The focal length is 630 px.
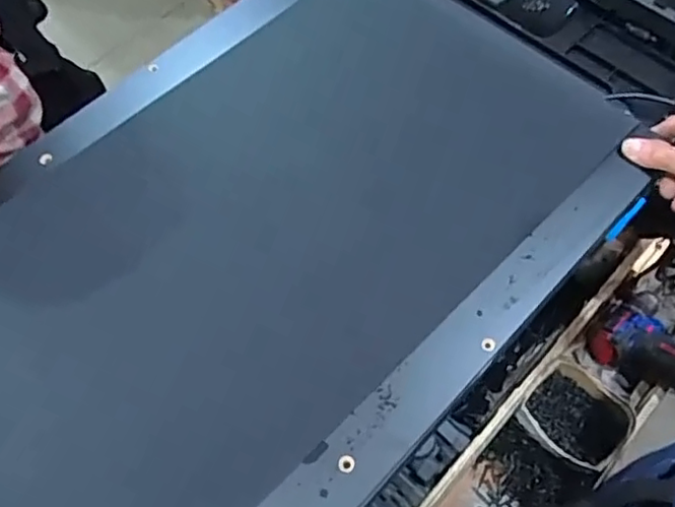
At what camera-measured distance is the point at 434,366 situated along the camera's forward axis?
0.52 m

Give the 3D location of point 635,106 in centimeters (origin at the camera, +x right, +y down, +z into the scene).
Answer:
(34.0, -16.7, 70.1)

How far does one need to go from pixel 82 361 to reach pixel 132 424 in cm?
9.1

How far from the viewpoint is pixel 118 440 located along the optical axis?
28.41 inches

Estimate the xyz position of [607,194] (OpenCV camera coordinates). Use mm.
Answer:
(257, -56, 587)

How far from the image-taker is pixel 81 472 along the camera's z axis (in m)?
0.69

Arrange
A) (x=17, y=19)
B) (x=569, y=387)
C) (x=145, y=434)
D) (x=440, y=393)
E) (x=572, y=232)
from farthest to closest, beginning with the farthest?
(x=17, y=19) → (x=569, y=387) → (x=145, y=434) → (x=572, y=232) → (x=440, y=393)

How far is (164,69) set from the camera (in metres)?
0.70

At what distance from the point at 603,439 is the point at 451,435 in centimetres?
19.3

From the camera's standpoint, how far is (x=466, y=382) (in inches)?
20.51

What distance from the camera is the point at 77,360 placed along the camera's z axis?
28.62 inches

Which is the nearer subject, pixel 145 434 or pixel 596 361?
pixel 145 434

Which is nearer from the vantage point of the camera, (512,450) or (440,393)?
(440,393)

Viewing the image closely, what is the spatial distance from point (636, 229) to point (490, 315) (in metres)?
0.37

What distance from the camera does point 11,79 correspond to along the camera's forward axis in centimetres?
71.5

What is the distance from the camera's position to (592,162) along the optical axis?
0.82 metres

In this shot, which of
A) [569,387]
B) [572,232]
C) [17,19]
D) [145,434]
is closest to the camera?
[572,232]

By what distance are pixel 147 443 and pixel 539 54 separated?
64.5 centimetres

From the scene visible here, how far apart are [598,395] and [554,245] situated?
1.101 feet

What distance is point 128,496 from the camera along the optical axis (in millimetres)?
705

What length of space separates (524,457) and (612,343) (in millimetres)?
198

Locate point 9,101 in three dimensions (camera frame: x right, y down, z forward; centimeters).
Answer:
(-35.7, -16.7, 71.0)
